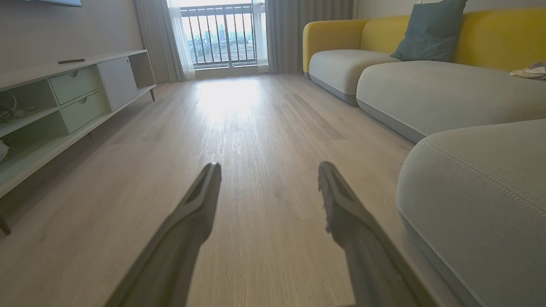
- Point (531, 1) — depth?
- 128.3 centimeters
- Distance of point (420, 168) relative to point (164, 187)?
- 99.1 centimeters
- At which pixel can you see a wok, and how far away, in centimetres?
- Not found
